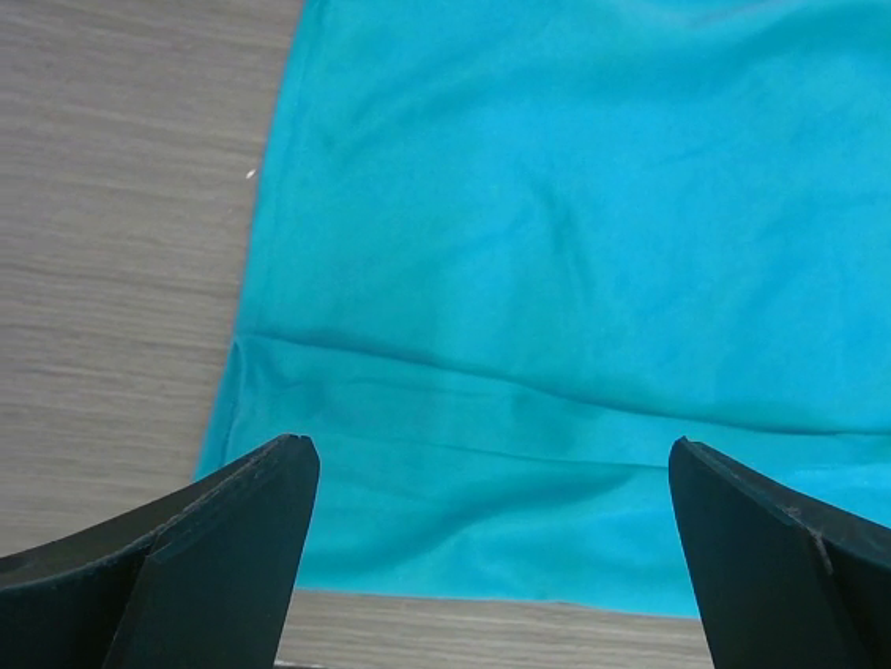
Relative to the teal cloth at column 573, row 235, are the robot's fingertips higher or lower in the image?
Lower
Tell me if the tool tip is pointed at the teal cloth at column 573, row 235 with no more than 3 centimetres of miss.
Nope
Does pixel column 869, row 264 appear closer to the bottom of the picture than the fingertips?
Nope
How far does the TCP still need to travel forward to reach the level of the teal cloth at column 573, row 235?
~15.3 centimetres
